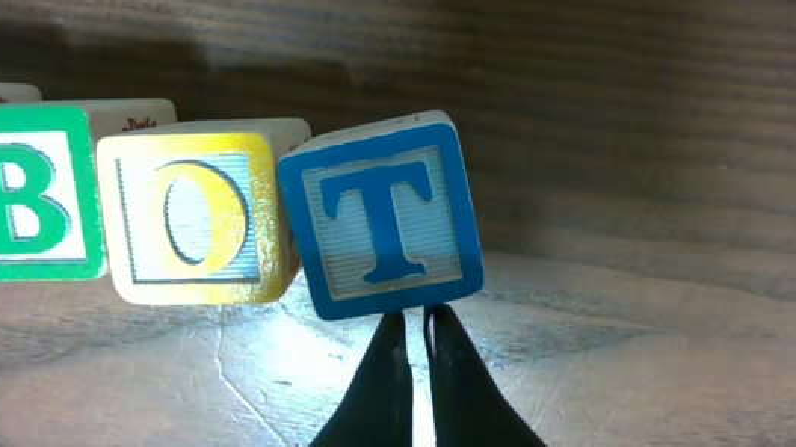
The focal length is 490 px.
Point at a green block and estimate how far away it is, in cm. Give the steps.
Pixel: (14, 204)
Edges: (13, 105), (18, 279)
Size in the image = sqrt((18 - 13)^2 + (279 - 105)^2) = 174 px
True size: about 3.0 cm
Depth = focal length * true size / size in the image = 490 * 3.0 / 174 = 8.4 cm
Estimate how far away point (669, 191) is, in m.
0.109
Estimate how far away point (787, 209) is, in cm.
10.8
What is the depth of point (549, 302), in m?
0.114
